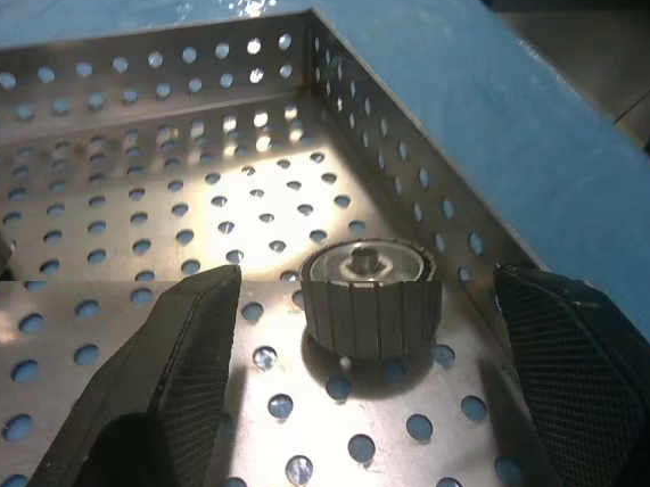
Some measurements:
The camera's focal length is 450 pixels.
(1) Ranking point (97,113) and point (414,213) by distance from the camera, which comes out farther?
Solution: Point (97,113).
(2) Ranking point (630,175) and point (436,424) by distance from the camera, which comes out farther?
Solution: Point (630,175).
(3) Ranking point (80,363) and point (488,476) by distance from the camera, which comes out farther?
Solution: Point (80,363).
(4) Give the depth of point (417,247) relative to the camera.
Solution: 11.5 centimeters.
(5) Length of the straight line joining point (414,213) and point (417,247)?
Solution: 4.0 centimeters.
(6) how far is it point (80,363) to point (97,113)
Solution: 12.7 centimeters.
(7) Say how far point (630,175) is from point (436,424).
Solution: 14.7 centimeters.
